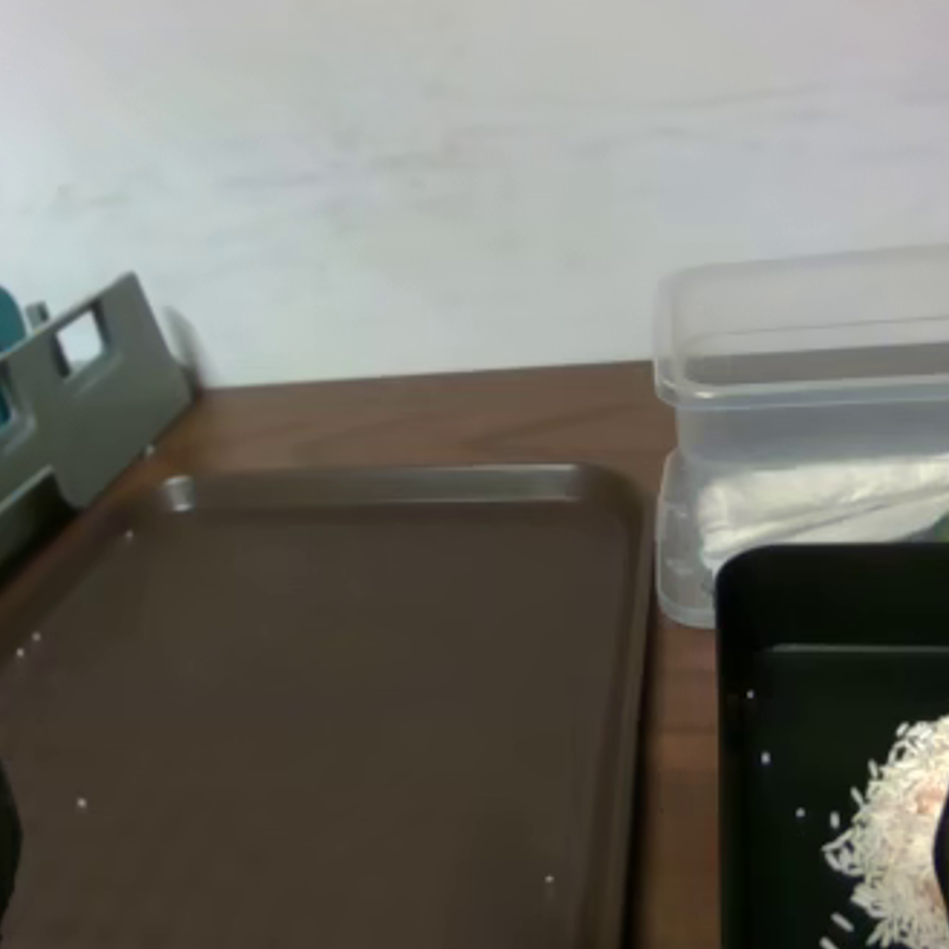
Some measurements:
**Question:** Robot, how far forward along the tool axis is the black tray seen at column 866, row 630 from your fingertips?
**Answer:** Approximately 22.4 centimetres.

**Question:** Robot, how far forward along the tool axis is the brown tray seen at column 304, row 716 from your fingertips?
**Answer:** Approximately 22.4 centimetres.

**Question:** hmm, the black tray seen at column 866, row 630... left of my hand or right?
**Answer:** Right.

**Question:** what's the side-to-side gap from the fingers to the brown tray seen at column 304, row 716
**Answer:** 6.4 centimetres to the left.

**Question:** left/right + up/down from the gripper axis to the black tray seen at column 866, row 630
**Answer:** 14.7 centimetres to the right, 11.7 centimetres down.

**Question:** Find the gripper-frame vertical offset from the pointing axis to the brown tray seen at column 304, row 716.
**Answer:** 15.7 centimetres down.

